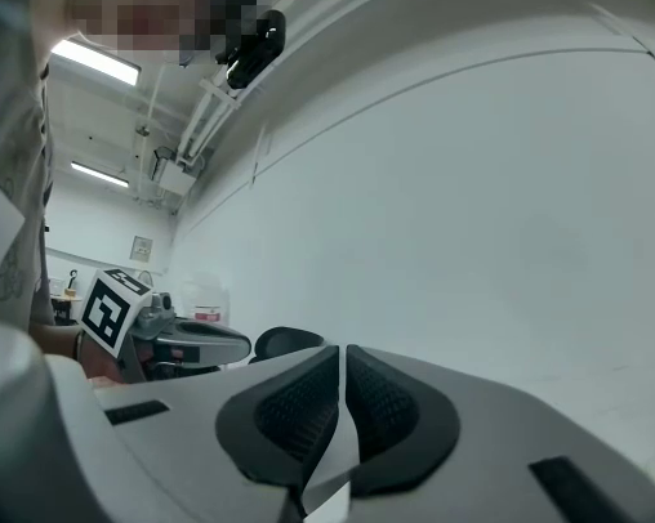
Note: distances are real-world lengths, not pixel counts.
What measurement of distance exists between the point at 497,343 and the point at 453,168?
511 mm

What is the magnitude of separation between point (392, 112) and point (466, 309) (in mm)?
807

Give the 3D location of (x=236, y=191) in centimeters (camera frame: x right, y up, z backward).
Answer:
(-79.2, 59.8, -156.8)

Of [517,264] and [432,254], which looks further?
[432,254]

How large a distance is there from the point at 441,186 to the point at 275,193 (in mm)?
912

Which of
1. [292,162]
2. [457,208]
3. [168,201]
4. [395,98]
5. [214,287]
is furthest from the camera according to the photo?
[168,201]

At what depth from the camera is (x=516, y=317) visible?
0.33m

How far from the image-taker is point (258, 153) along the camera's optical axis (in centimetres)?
144.7

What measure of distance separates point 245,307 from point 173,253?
3.65m

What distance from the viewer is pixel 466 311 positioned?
16.41 inches

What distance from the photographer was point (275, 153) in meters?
1.24

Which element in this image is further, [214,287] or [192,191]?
[192,191]

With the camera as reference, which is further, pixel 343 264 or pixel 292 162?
pixel 292 162

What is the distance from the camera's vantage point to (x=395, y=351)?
519mm

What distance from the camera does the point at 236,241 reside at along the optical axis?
1.36 meters

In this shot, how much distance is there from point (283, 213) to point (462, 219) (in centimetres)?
84.1

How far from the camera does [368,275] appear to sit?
626 mm

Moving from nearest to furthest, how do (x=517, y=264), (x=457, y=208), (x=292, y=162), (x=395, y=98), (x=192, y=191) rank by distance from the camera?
(x=517, y=264) → (x=457, y=208) → (x=395, y=98) → (x=292, y=162) → (x=192, y=191)

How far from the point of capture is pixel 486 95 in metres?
0.42

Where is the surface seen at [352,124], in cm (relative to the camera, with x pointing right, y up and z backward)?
(11.0, 66.0, -81.2)

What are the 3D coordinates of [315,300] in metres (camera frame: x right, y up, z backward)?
(-0.049, -0.154, -0.757)

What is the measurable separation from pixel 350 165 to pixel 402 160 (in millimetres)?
239

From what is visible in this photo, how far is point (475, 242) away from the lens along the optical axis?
1.404 feet
